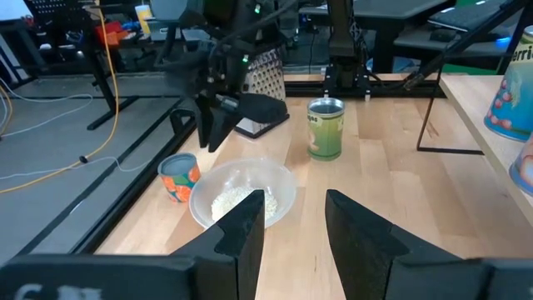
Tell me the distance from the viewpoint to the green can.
I'd say 49.4 cm.
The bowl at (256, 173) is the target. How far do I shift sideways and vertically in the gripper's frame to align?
Go 3.3 cm left and 13.4 cm down.
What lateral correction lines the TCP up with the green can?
I'd say 9.1 cm right.
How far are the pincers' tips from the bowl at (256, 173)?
My estimate: 35.0 cm.
